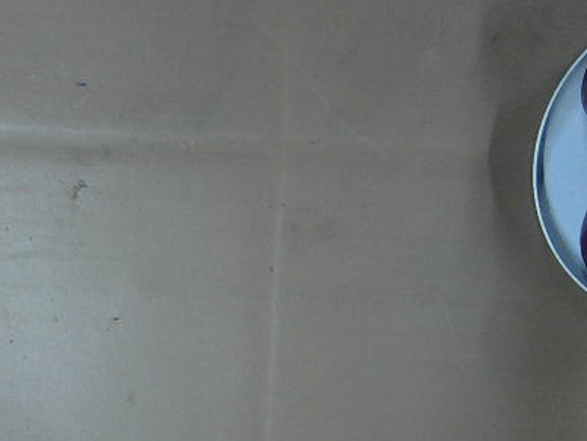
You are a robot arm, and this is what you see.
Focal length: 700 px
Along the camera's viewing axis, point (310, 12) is 16in out.
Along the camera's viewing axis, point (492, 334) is 17in out.
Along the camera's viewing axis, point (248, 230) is 16in out.
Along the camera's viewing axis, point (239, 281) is 17in out.
